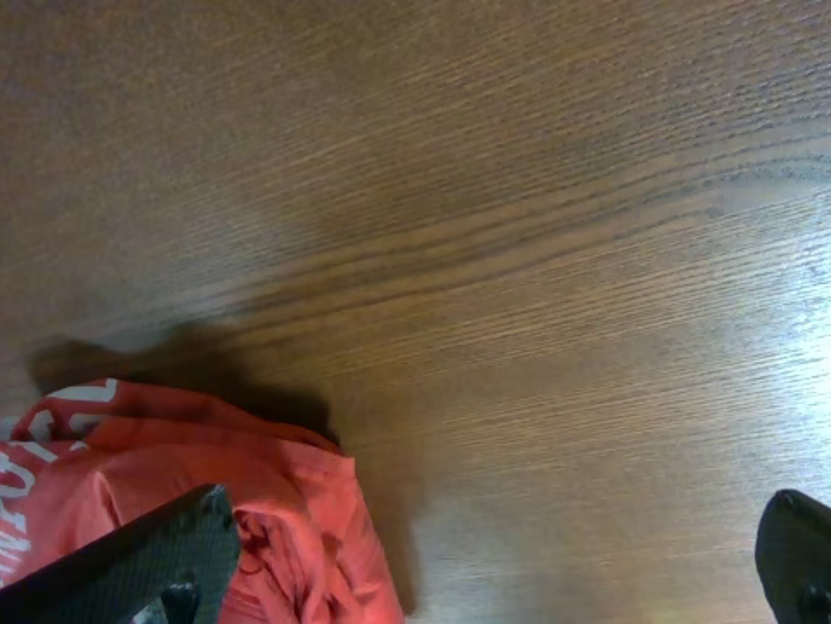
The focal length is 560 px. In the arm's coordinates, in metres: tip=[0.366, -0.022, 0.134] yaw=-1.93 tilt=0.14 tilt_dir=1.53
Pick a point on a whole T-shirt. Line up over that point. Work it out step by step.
Whole T-shirt: at (118, 442)
Where the gripper would land: (546, 234)
Error right in the image: about -0.188 m
Error up in the image: about -0.095 m
Image right, in the arm's axes = (cos(yaw), sin(yaw)) = (cos(-1.93), sin(-1.93)) = (-0.352, -0.936)
Image up, in the arm's axes = (-sin(yaw), cos(yaw)) = (0.936, -0.352)
Move = error right * image right + error up * image up = -0.188 * (-0.352, -0.936) + (-0.095) * (0.936, -0.352) = (-0.023, 0.209) m
Goal = tip + move = (0.366, -0.022) + (-0.023, 0.209) = (0.343, 0.187) m
Length of the move = sqrt((-0.023)^2 + 0.209^2) = 0.210 m
Lined up already (within 0.02 m)? 0.210 >= 0.02, so no
